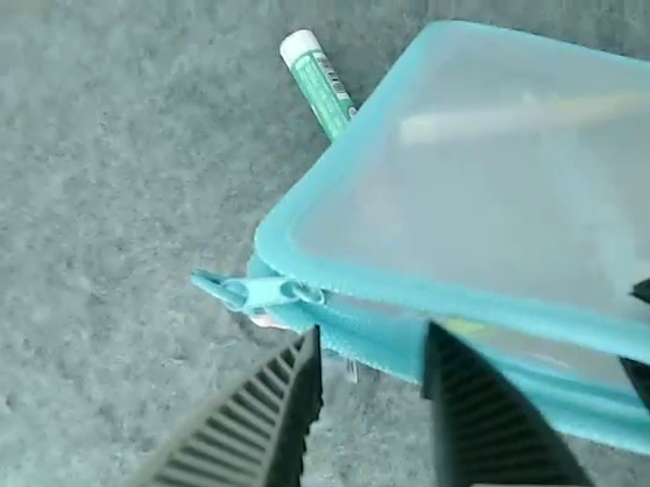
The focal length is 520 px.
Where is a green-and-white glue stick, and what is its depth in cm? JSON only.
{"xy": [317, 78], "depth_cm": 25.9}
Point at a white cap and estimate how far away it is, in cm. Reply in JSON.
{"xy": [301, 41], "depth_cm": 25.9}
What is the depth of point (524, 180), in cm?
19.9
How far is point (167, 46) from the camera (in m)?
0.280
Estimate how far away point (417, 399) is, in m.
0.254
